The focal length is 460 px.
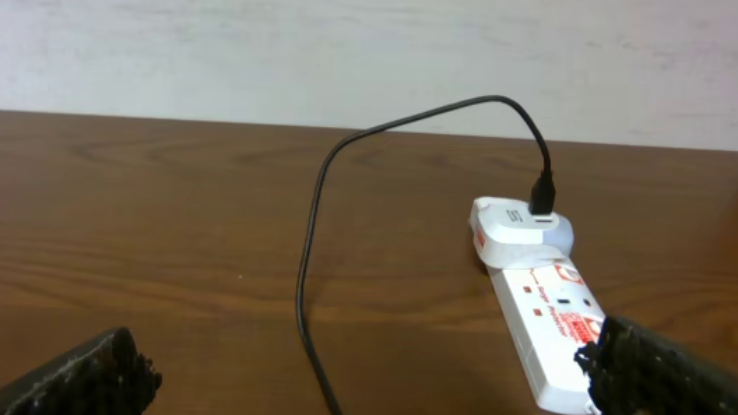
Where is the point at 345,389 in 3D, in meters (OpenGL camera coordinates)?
(-0.014, -0.108, -0.271)

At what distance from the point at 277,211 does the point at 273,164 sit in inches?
3.82

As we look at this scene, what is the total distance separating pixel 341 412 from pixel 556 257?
0.636ft

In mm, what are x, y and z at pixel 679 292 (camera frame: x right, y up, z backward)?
(248, -68, -367)

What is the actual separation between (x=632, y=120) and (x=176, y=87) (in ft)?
2.022

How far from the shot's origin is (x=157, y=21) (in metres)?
0.543

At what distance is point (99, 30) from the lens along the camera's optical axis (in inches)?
21.48

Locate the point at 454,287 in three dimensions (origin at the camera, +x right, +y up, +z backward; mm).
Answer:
(66, -61, -352)

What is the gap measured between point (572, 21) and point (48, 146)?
0.641 m

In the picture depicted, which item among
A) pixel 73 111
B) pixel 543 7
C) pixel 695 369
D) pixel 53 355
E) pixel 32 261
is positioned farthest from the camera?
pixel 73 111

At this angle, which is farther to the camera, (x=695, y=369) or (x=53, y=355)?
(x=53, y=355)

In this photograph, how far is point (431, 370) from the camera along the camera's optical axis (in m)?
0.286

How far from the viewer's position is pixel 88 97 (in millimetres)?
588

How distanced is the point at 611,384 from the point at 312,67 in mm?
547

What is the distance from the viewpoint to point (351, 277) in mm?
354

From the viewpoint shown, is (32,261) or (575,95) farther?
(575,95)

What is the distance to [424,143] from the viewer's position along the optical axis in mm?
574

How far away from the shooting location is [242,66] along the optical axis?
576mm

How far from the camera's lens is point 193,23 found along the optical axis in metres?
0.546

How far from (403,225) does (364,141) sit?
0.186 metres

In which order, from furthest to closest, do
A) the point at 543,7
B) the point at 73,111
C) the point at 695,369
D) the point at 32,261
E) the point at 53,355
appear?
the point at 73,111, the point at 543,7, the point at 32,261, the point at 53,355, the point at 695,369

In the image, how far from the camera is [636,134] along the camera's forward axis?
635mm

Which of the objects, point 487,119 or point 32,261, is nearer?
point 32,261
